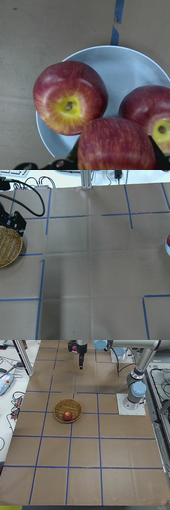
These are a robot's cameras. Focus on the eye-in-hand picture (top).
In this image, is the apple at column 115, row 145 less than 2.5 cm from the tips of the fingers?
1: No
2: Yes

1

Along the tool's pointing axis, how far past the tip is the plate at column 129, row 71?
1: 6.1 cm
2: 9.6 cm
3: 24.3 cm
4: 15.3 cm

1

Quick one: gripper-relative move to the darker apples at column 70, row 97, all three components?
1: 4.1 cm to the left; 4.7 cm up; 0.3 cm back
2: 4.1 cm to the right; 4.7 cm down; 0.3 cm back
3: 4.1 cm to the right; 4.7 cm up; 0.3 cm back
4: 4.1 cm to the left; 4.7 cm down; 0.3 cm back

1

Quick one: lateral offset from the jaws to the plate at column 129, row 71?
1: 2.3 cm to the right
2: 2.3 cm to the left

1

